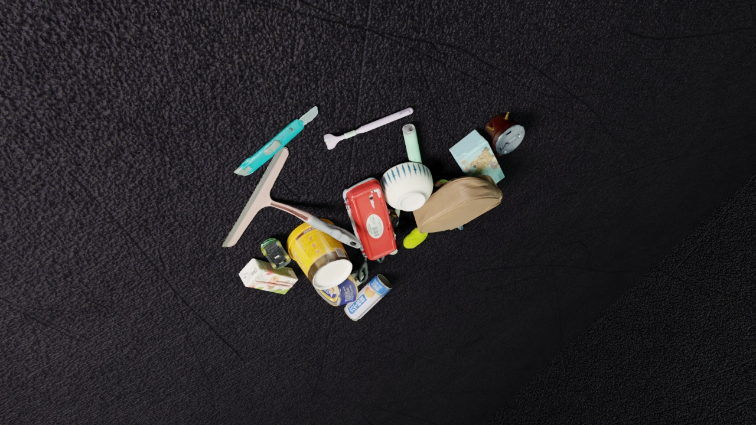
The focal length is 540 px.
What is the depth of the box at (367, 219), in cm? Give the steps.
Edges: (358, 182), (382, 258)
Real span parallel to the image plane ≈ 17.3 cm
Span in the image = √((382 - 358)² + (258 - 182)²) = 80 px
Depth = focal length · real span / span in the image = 540 · 17.3 / 80 = 116.8 cm
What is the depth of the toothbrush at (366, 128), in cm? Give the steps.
Edges: (325, 144), (409, 107)
Real span parallel to the image plane ≈ 17.5 cm
Span in the image = √((409 - 325)² + (144 - 107)²) = 92 px
Depth = focal length · real span / span in the image = 540 · 17.5 / 92 = 102.7 cm
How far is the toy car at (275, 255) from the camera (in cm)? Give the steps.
Edges: (266, 239), (283, 267)
Real span parallel to the image plane ≈ 6.9 cm
Span in the image = √((283 - 266)² + (267 - 239)²) = 33 px
Depth = focal length · real span / span in the image = 540 · 6.9 / 33 = 112.9 cm
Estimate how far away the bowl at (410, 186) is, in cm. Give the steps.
Edges: (381, 184), (433, 184)
Real span parallel to the image plane ≈ 11.3 cm
Span in the image = 433 - 381 = 52 px
Depth = focal length · real span / span in the image = 540 · 11.3 / 52 = 117.3 cm
